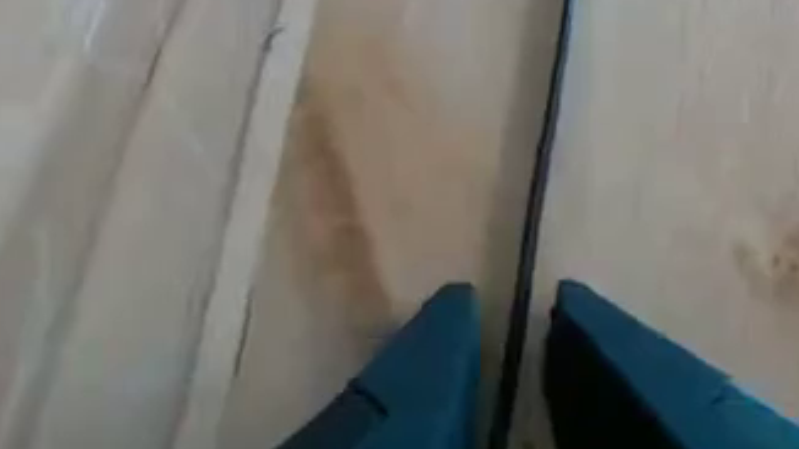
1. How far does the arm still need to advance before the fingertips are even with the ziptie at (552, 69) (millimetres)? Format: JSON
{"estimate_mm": 21}
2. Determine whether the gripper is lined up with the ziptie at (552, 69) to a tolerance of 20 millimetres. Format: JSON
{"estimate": false}
